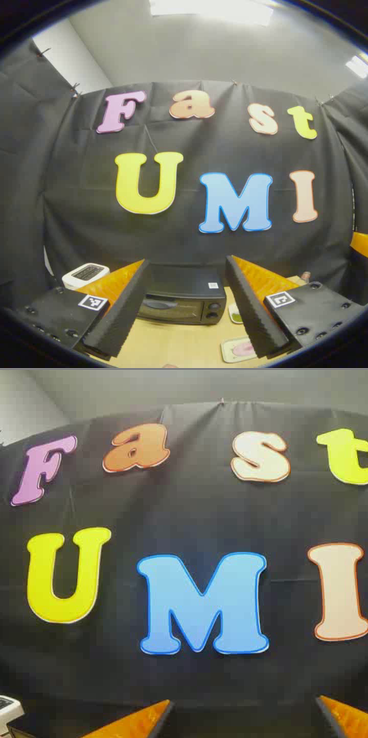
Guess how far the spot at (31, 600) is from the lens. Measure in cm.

About 77.7 cm from the camera.

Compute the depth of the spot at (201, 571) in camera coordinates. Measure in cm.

Depth: 75.0 cm.

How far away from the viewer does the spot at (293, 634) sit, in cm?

Depth: 65.9 cm.

